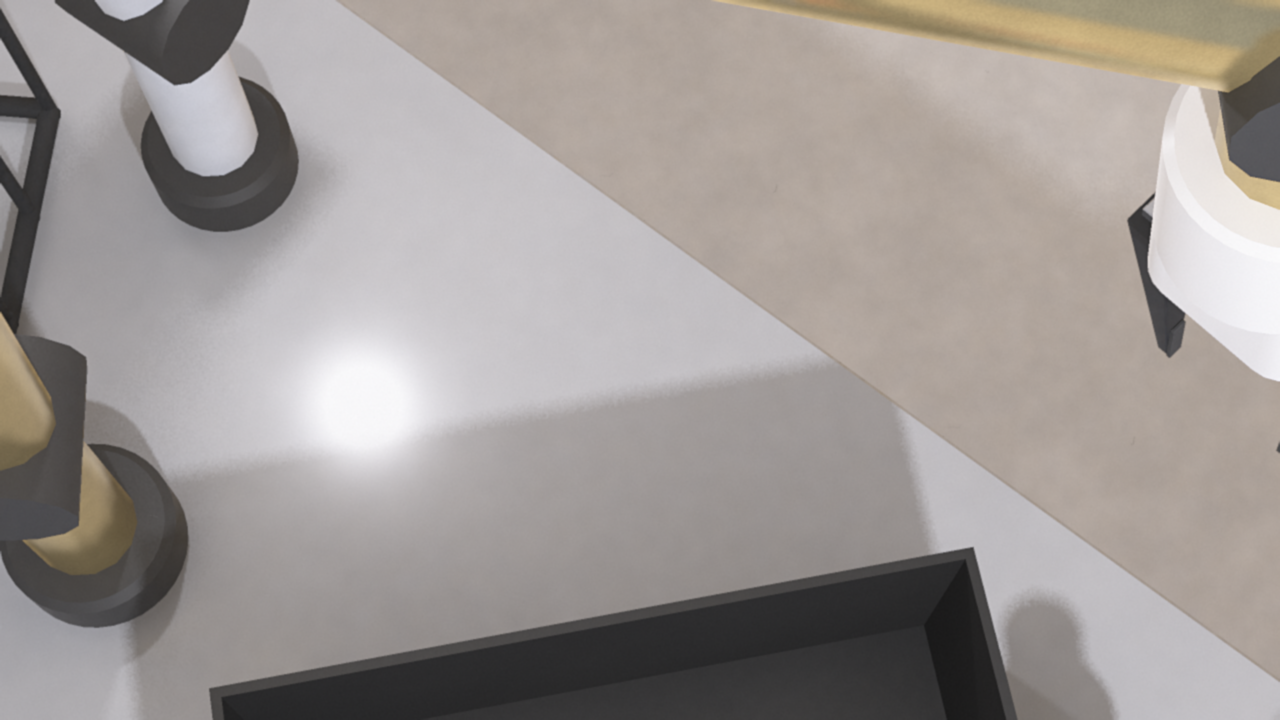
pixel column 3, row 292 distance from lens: 0.93 m
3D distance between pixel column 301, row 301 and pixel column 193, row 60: 0.16 m
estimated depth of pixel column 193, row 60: 0.81 m
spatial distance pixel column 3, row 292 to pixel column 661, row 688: 0.36 m
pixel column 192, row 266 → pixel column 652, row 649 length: 0.30 m
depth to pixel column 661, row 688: 0.88 m
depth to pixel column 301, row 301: 0.95 m
